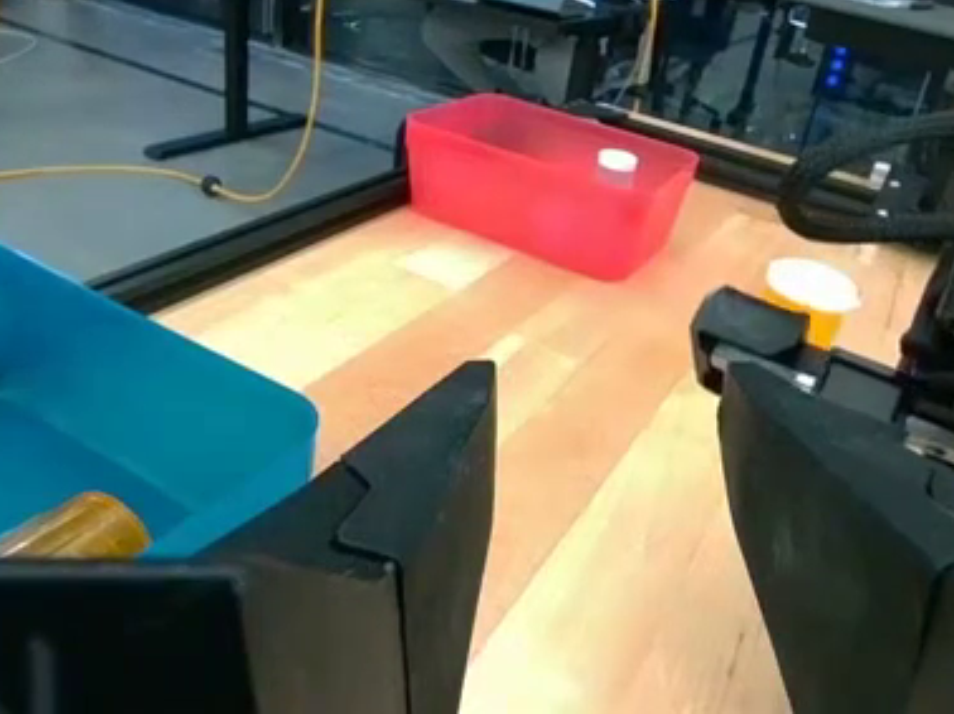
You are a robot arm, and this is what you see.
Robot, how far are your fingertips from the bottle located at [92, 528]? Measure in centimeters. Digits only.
19.1

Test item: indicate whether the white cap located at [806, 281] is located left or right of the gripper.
right

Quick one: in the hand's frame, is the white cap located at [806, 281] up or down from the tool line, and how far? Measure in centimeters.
9.7 down

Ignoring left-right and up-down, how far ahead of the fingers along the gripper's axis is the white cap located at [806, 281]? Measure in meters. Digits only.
0.304

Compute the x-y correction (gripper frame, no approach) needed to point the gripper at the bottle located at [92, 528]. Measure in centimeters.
13.7 left, 9.3 down

